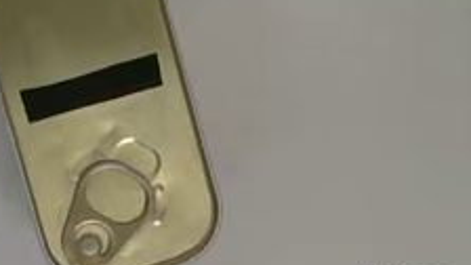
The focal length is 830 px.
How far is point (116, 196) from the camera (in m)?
0.252
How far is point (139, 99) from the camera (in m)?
0.252
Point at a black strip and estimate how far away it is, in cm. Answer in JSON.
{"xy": [129, 76], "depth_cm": 25.1}
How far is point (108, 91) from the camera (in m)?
0.250
